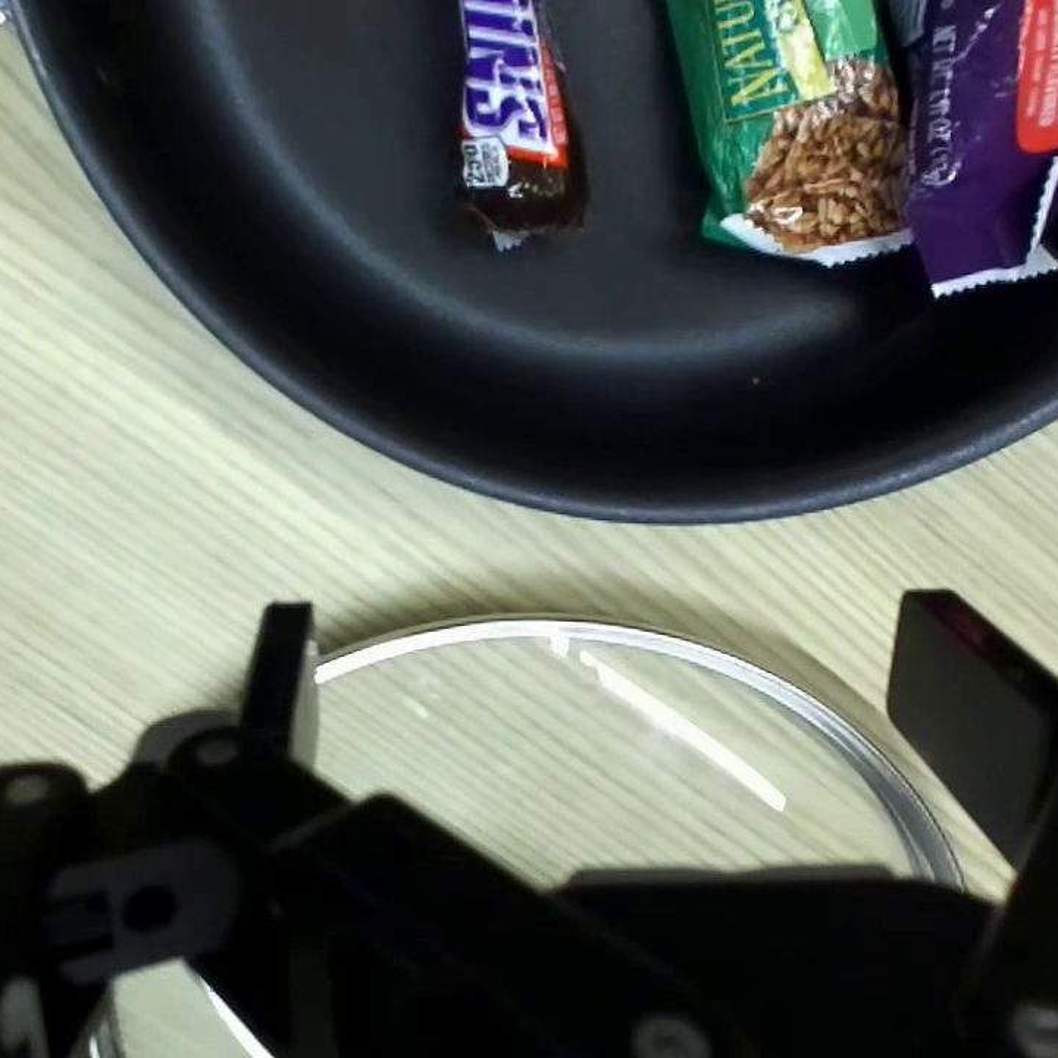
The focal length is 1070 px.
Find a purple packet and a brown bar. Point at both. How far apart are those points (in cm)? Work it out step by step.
Purple packet: at (989, 141), depth ≈ 23.2 cm
Brown bar: at (515, 118), depth ≈ 23.3 cm
Difference in the image plane ≈ 10.2 cm
Depth difference = 23.3 - 23.2 = 0.1 cm
Total distance = √(difference in the image plane² + depth difference²) = √(10.2² + 0.1²) = 10.2 cm
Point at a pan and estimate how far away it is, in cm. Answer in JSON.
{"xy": [598, 425], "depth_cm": 26.8}
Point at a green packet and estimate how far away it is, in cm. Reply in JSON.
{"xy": [782, 131], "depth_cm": 24.0}
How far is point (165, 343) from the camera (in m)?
0.282
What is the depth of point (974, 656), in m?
0.133
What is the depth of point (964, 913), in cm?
8.8
